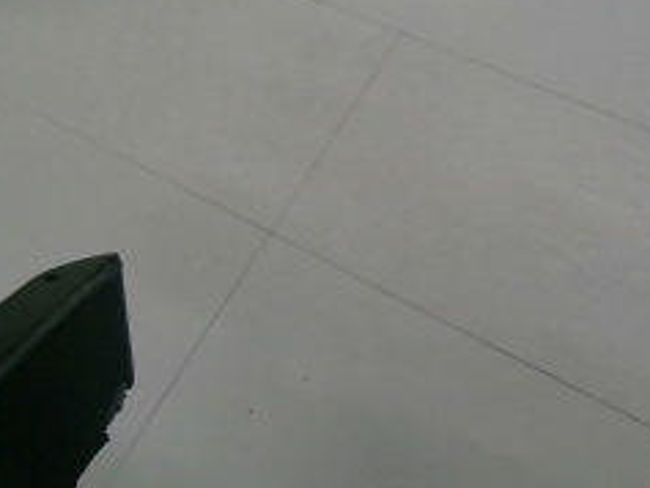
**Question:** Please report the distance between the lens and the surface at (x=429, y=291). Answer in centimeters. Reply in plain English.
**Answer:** Measured from the camera, the surface at (x=429, y=291) is 18.4 cm away.

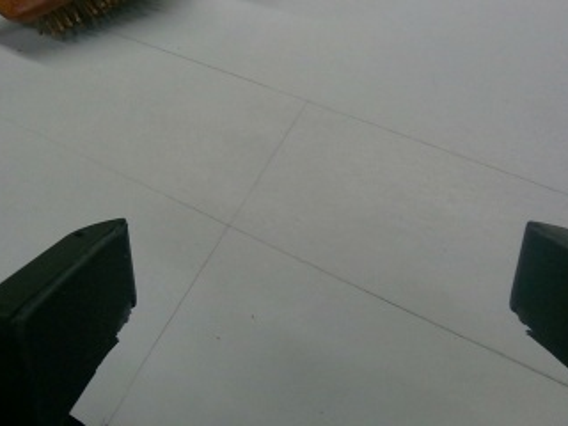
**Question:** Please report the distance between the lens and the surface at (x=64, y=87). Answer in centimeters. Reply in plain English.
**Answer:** Measured from the camera, the surface at (x=64, y=87) is 25.2 cm away.

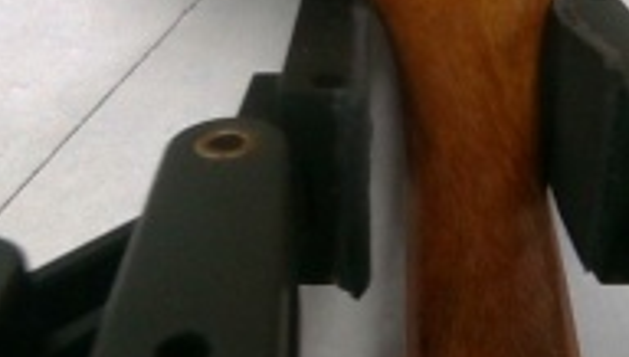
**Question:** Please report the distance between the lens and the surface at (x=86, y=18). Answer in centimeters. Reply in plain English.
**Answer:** Measured from the camera, the surface at (x=86, y=18) is 10.9 cm away.

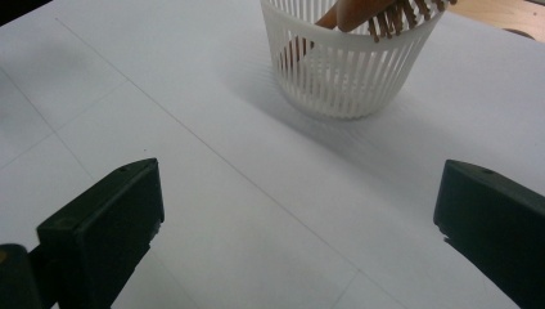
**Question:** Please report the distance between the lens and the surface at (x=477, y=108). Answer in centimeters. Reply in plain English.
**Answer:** Measured from the camera, the surface at (x=477, y=108) is 25.1 cm away.

